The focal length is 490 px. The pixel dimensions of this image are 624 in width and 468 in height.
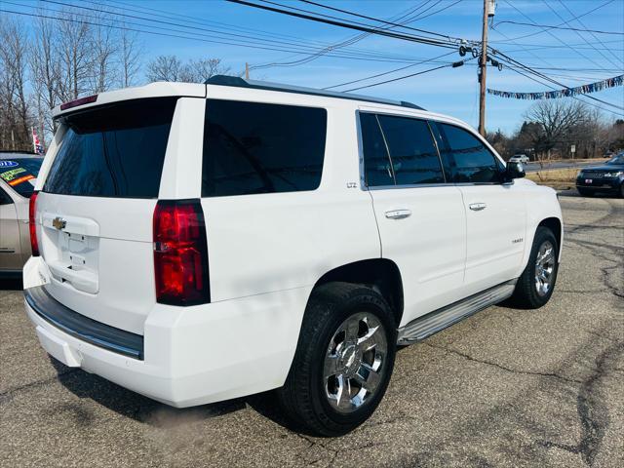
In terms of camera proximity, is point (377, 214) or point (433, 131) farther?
point (433, 131)

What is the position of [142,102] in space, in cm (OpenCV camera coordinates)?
(-84, -65, 243)

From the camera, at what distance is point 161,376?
2178 millimetres

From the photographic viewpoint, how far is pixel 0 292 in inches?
235

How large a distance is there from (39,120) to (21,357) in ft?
99.7

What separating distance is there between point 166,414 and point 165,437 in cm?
25

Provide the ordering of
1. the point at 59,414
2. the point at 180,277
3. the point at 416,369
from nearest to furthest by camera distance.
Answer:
the point at 180,277 < the point at 59,414 < the point at 416,369

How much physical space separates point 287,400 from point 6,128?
34.4 meters

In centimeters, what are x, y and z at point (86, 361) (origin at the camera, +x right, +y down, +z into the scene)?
(-115, 65, 251)

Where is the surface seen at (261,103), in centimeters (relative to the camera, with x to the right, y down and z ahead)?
(-26, -69, 259)

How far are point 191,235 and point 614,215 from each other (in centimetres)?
1423

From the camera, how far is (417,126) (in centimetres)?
369

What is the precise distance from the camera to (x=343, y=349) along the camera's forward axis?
9.33ft

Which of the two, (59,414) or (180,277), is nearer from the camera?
(180,277)

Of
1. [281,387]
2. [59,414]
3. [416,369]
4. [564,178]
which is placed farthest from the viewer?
[564,178]

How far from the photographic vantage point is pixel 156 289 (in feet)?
7.29

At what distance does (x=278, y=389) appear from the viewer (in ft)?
8.74

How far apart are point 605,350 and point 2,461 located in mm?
4377

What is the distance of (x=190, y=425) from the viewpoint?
2994 mm

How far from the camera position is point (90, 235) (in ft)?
8.20

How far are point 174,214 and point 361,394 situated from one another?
1.61 metres

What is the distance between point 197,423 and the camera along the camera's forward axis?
3012 mm

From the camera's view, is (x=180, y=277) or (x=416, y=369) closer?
(x=180, y=277)
